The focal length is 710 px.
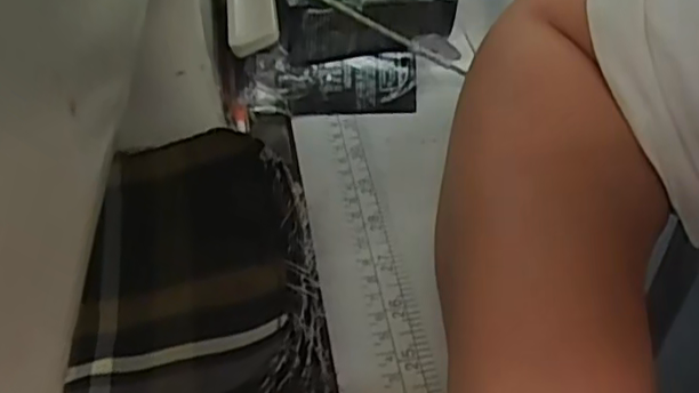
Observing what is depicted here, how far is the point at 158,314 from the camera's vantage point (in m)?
0.24

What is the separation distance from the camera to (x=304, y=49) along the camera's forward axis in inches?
15.11

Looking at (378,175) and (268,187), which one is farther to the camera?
(378,175)

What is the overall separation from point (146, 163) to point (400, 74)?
6.58 inches

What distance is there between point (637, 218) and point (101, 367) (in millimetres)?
198

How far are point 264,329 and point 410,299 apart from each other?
9.8 cm

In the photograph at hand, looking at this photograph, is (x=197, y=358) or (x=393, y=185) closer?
(x=197, y=358)

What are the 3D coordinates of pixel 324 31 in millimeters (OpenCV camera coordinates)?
(-13, -87, 374)

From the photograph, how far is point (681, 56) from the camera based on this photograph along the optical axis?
0.837 ft

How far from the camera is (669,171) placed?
10.83 inches

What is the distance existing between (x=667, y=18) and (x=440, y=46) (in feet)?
0.44

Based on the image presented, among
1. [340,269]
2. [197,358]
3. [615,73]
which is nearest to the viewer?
[197,358]

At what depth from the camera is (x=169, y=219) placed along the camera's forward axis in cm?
26.7

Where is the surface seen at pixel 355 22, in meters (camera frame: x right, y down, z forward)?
(0.003, -0.090, 0.369)

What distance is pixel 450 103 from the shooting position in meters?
0.41

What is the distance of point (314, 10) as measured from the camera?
36.5cm

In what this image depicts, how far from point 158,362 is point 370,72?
0.719 ft

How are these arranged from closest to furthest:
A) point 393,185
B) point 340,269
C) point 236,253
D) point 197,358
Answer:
1. point 197,358
2. point 236,253
3. point 340,269
4. point 393,185

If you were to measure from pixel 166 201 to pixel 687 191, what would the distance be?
0.661 ft

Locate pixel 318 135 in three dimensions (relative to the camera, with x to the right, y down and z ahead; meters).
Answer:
(-0.017, -0.034, 0.391)

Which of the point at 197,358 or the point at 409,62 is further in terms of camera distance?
the point at 409,62

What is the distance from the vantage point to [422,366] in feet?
0.95

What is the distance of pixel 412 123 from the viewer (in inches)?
15.66
